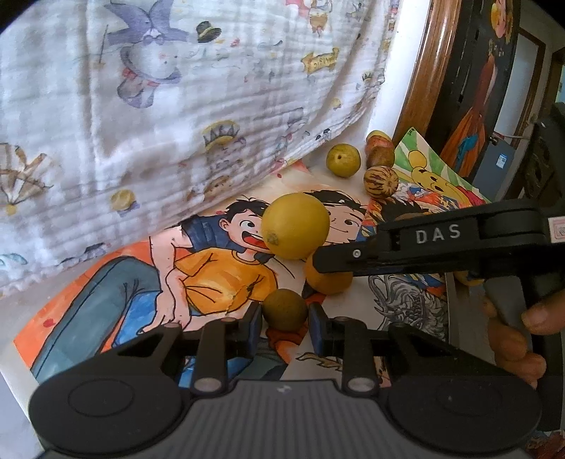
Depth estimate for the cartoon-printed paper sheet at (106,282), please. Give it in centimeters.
Somewhere near 15.3cm.

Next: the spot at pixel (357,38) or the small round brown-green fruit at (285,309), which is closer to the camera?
The closer one is the small round brown-green fruit at (285,309).

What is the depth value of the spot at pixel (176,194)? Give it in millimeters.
It's roughly 164mm from the lens.

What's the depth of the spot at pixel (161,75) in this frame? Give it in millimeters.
The camera is 107mm from the spot at pixel (161,75).

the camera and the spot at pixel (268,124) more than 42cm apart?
No

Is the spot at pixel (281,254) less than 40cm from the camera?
Yes

